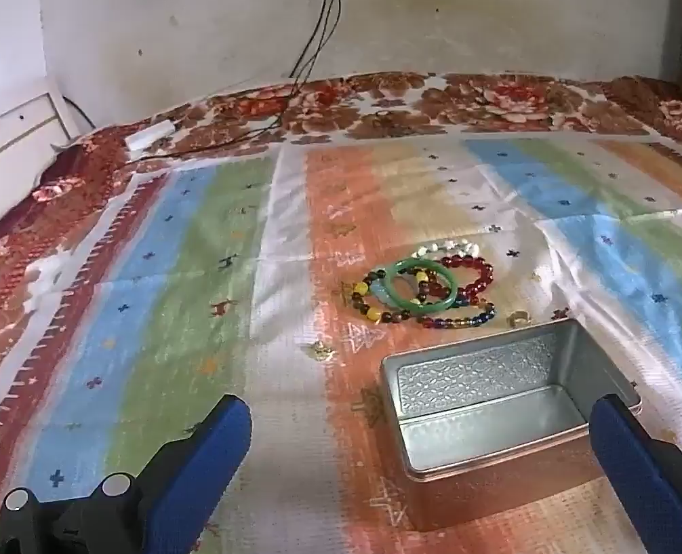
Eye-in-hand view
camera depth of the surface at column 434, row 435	0.272 meters
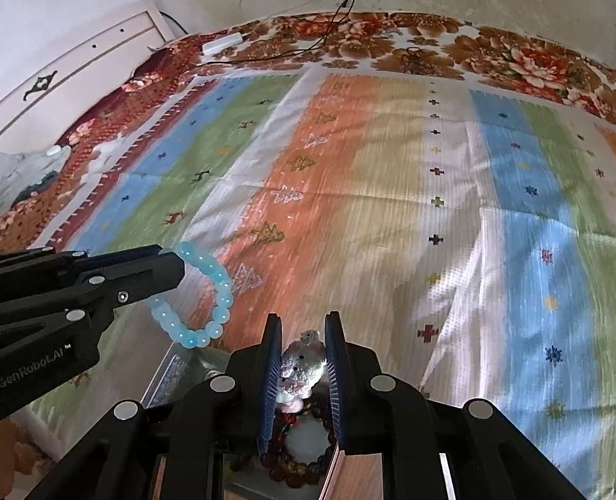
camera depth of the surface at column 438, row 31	0.696 meters
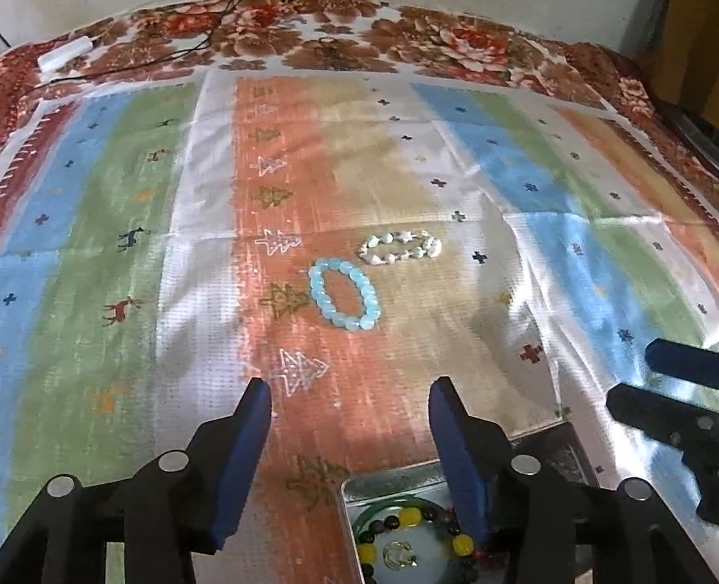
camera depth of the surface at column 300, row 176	0.432 meters
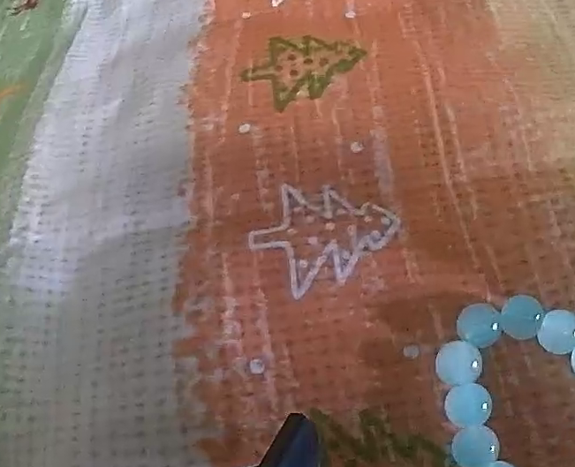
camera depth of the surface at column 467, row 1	0.194 meters
